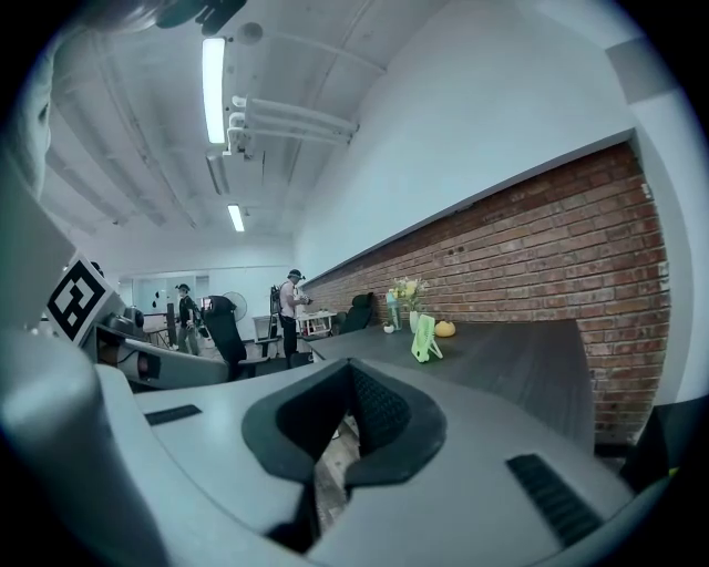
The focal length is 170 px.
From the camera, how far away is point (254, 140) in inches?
69.86

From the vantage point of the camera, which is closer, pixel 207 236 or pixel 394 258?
pixel 394 258

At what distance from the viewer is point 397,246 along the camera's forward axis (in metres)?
1.428

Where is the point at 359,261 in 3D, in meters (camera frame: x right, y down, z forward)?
(0.088, -0.209, 2.008)

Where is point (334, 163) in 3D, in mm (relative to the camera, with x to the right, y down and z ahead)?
(-261, -1667, 2118)

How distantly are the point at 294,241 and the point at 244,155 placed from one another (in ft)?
11.647

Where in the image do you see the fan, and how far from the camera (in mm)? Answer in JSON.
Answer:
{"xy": [422, 338], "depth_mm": 580}

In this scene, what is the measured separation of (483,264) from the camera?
809mm

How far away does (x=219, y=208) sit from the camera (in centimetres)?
333.4

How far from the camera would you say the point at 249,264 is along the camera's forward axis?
4508 mm

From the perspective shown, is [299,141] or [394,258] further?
[299,141]

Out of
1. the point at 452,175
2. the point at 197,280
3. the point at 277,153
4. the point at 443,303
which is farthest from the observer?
the point at 197,280

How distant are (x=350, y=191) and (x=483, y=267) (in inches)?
61.42

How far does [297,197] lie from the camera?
10.823 ft

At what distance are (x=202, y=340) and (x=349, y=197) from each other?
17.165 ft

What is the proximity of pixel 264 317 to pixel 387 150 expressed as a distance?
485.6 cm

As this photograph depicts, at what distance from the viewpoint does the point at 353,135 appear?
5.254ft

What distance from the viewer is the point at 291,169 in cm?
247.8
